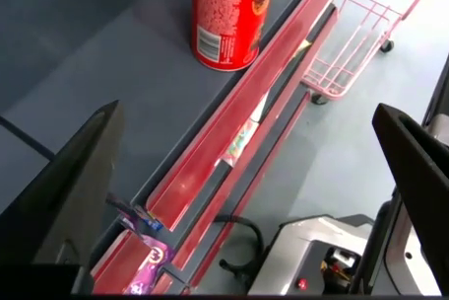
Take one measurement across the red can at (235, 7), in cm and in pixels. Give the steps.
Physical span ≈ 6.2 cm
Edges: (193, 7), (267, 8)
Span in pixels = √((267 − 193)² + (8 − 7)²) = 74 px
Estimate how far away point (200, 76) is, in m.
0.30
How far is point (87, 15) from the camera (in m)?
0.33
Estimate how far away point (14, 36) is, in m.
0.31
